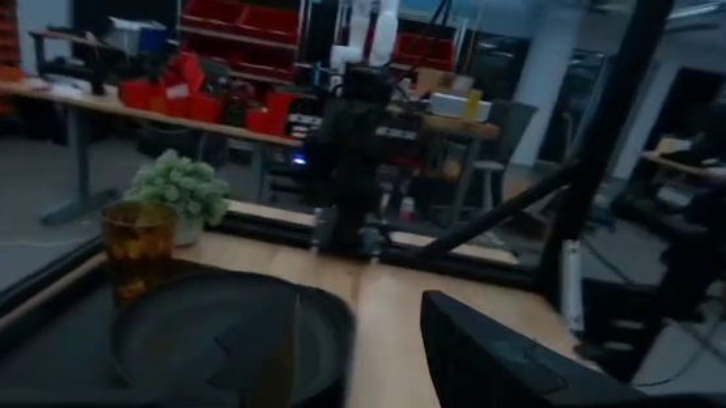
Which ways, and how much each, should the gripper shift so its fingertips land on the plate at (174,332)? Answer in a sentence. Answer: I'd say 184 millimetres to the left, 207 millimetres down and 316 millimetres forward.
